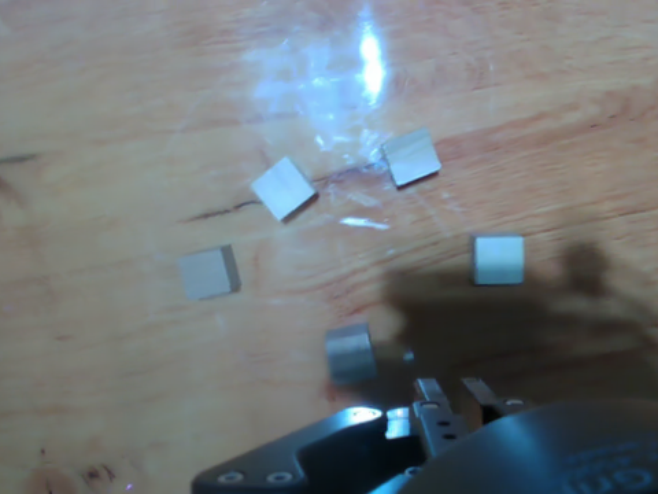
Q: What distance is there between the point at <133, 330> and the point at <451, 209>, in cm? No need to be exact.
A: 24 cm
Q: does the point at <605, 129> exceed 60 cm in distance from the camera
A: no
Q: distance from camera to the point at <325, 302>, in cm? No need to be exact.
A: 43 cm
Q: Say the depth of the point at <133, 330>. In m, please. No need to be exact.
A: 0.44 m
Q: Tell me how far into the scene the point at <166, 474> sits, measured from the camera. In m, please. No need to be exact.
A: 0.45 m
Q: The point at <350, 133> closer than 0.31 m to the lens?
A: no
